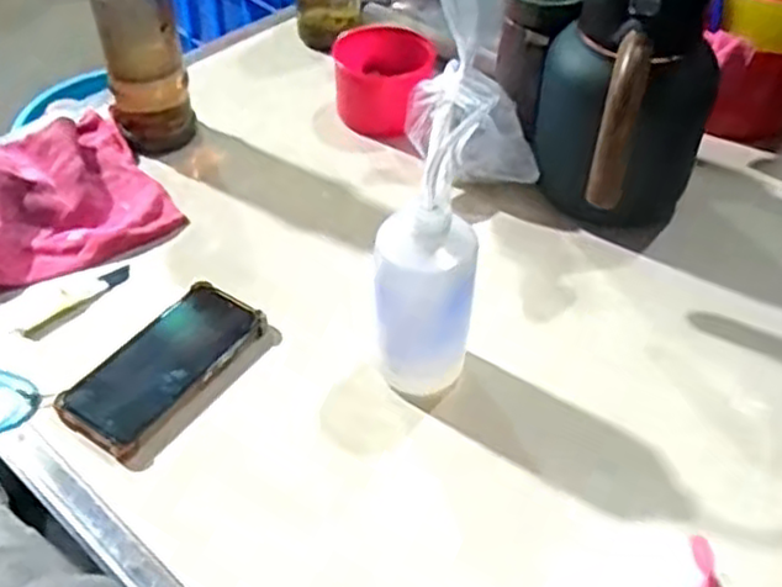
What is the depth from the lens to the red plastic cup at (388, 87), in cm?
88.0
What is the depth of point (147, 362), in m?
0.652
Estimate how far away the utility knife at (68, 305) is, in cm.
71.0
